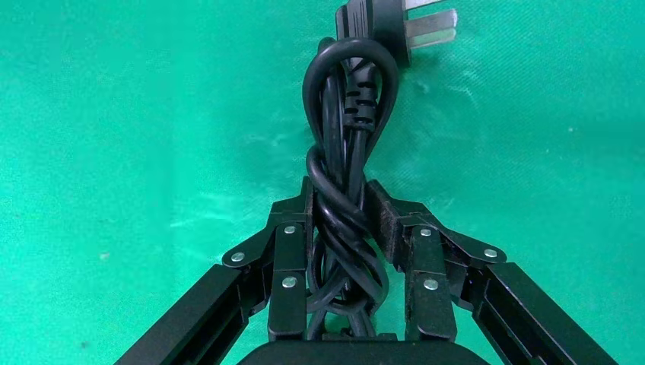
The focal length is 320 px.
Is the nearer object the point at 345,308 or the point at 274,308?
the point at 274,308

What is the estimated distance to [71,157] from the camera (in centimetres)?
20.8

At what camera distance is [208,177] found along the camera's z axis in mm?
198

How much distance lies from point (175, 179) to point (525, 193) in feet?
0.661

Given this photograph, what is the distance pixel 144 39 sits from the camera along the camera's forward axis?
0.186 meters

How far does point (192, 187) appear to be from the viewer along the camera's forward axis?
0.201m

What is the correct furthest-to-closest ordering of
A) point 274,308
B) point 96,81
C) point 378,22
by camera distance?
point 96,81, point 378,22, point 274,308

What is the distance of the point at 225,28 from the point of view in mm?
179

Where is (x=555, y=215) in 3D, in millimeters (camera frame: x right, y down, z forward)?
(128, 18, 178)

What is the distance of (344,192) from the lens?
0.499 ft

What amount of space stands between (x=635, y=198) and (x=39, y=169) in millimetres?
342

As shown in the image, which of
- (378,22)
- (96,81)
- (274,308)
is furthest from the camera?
(96,81)

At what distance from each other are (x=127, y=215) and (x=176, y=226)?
0.033m

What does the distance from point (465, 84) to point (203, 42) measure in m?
0.144

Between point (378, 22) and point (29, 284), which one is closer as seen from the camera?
point (378, 22)

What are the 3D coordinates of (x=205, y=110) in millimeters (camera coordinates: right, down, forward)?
(-65, -42, 190)

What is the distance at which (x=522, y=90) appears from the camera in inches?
6.61

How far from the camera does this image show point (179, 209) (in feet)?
0.673

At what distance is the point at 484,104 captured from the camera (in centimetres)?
17.2

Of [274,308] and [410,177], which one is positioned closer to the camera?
[274,308]

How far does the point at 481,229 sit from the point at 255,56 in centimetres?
15.8

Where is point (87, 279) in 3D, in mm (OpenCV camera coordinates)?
(-156, 66, 224)

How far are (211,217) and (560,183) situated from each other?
7.77 inches
